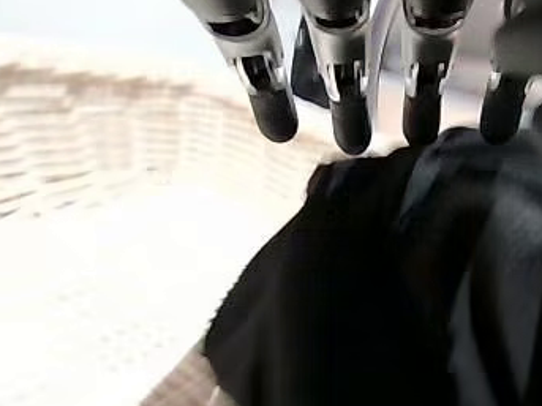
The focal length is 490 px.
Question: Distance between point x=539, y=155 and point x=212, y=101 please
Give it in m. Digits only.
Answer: 0.188

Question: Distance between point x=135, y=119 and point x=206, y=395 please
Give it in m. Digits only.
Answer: 0.163

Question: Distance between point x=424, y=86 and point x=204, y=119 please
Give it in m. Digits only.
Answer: 0.166

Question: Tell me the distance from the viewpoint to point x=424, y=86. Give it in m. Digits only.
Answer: 0.142

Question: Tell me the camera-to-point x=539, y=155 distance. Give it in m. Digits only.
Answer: 0.136

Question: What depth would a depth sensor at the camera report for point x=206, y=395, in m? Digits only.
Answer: 0.158

